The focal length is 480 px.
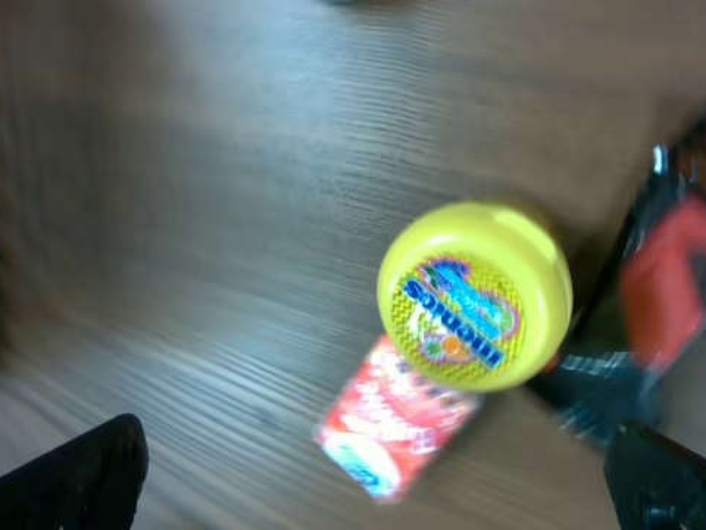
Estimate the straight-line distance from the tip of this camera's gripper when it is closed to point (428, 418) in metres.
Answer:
0.122

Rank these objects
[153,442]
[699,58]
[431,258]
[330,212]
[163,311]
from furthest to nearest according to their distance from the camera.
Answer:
1. [153,442]
2. [163,311]
3. [330,212]
4. [699,58]
5. [431,258]

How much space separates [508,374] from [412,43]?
0.517 ft

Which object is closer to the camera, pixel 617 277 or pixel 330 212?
pixel 617 277

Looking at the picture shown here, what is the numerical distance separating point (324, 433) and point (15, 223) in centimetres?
26.6

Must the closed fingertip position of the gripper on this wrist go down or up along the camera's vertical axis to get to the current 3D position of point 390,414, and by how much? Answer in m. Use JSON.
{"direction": "down", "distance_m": 0.033}

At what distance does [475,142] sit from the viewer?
0.694ft

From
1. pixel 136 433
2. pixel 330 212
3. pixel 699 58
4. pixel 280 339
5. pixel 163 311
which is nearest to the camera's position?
pixel 136 433

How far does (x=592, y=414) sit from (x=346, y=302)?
125 mm

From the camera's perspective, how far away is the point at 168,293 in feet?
0.975

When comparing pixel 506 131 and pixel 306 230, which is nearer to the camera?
pixel 506 131

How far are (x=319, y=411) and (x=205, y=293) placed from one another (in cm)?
9.6

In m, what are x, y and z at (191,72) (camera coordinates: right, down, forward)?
(-0.087, -0.104, 0.262)

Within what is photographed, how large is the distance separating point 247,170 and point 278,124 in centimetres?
3.1

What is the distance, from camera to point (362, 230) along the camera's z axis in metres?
0.240

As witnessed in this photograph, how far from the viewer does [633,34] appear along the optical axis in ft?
0.595

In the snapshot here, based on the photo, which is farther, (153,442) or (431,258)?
(153,442)

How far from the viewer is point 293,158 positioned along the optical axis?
9.76 inches

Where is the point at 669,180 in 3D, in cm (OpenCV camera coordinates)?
(12.0, -3.2, 17.4)

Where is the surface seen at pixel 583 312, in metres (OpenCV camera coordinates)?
(0.094, 0.020, 0.190)

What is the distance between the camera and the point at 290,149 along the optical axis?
0.813 ft

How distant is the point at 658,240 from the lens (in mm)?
173

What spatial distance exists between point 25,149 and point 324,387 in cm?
25.2

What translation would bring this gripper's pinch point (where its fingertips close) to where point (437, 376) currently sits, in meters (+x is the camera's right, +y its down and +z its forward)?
(0.020, -0.003, 0.042)

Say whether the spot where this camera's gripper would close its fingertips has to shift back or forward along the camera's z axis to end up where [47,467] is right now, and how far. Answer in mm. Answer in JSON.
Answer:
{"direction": "back", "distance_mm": 23}

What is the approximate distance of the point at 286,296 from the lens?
26.5 centimetres

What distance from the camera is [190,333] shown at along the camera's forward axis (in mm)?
297
